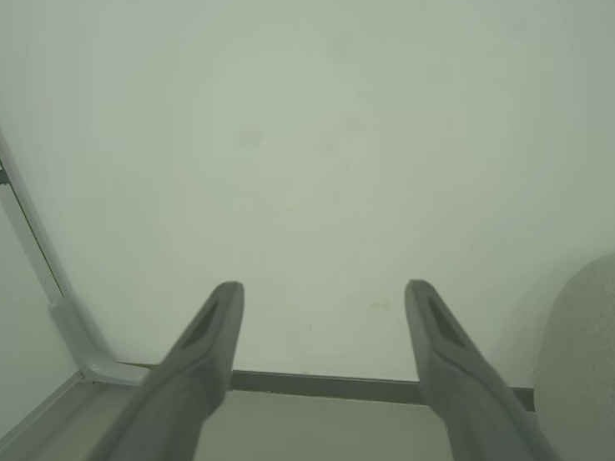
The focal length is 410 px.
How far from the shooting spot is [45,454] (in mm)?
742

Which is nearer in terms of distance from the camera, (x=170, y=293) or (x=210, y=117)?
(x=210, y=117)

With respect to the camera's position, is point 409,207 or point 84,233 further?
point 84,233

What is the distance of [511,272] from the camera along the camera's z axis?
1.806 feet

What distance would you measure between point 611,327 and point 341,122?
1.285 feet

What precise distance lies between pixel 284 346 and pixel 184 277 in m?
0.222

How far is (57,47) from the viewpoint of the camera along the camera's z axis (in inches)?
25.62

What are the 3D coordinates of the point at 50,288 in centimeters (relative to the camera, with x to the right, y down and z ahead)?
(-50.8, 11.5, 82.4)

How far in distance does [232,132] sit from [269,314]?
1.027 feet

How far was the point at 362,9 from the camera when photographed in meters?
0.497

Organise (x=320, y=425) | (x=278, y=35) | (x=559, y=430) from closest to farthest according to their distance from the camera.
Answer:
(x=559, y=430)
(x=278, y=35)
(x=320, y=425)

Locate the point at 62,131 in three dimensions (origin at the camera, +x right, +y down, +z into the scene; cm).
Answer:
(-40.0, -16.1, 71.0)

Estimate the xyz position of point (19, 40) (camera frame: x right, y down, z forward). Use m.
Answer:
(-0.435, -0.287, 0.667)

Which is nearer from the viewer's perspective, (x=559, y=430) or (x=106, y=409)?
(x=559, y=430)

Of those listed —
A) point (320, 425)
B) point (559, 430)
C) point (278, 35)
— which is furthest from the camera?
point (320, 425)

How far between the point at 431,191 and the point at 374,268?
148mm

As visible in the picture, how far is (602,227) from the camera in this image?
0.490m

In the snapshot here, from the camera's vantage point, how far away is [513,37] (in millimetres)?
456

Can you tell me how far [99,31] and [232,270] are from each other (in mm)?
393

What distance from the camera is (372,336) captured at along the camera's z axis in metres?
0.671

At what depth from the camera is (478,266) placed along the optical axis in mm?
565

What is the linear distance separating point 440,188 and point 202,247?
15.91 inches

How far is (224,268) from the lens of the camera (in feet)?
2.339
